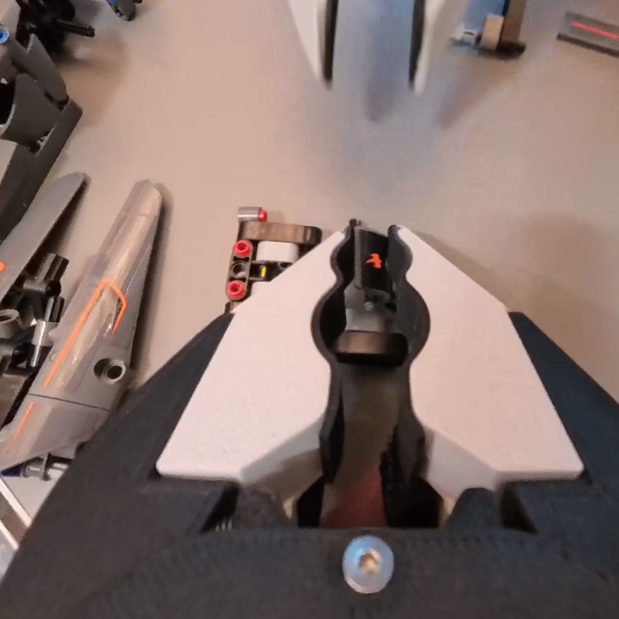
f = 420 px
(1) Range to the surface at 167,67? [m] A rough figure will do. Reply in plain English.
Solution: The camera sees the surface at 167,67 at a depth of 0.20 m.
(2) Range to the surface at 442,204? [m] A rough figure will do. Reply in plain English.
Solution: The camera sees the surface at 442,204 at a depth of 0.17 m.
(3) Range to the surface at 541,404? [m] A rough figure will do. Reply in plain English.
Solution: The camera sees the surface at 541,404 at a depth of 0.07 m.
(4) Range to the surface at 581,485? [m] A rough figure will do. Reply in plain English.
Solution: The camera sees the surface at 581,485 at a depth of 0.06 m.
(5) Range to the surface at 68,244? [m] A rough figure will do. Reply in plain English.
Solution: The camera sees the surface at 68,244 at a depth of 0.18 m.
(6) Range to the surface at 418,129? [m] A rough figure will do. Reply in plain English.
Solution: The camera sees the surface at 418,129 at a depth of 0.18 m.
